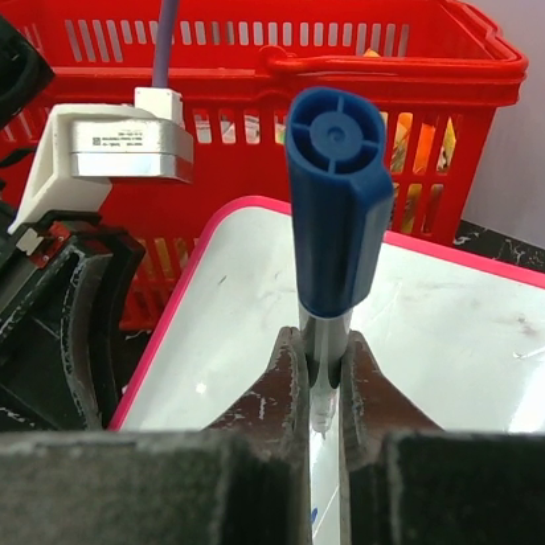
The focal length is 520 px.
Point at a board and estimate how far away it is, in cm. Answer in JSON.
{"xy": [540, 339], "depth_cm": 20.1}
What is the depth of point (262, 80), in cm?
29.5
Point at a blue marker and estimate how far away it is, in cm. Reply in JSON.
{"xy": [335, 207], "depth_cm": 6.3}
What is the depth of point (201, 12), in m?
0.544
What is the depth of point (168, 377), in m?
0.230
